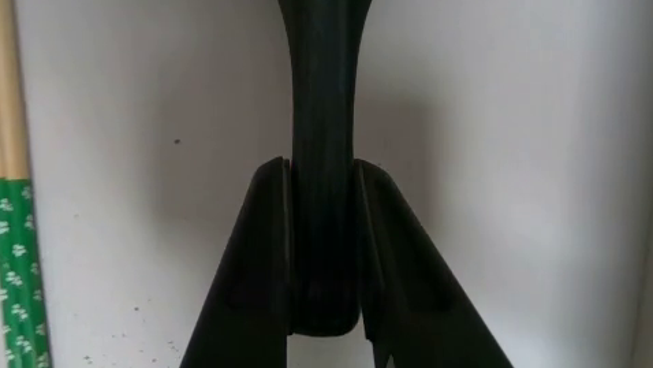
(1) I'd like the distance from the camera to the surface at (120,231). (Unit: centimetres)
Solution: 16.0 cm
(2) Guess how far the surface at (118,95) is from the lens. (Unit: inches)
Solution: 6.2 in
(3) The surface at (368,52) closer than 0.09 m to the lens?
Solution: no
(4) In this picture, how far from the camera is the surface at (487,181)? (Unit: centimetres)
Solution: 16.7 cm
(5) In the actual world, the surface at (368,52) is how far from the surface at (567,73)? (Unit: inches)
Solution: 2.8 in
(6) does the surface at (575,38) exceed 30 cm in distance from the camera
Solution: no
